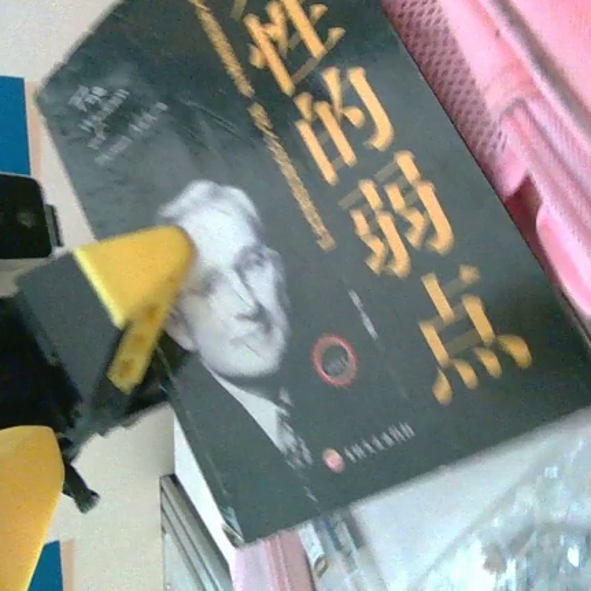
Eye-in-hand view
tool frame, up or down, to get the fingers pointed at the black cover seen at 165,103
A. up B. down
A. up

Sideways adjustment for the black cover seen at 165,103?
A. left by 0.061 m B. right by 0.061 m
A. left by 0.061 m

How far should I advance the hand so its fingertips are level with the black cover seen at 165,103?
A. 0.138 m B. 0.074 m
A. 0.138 m

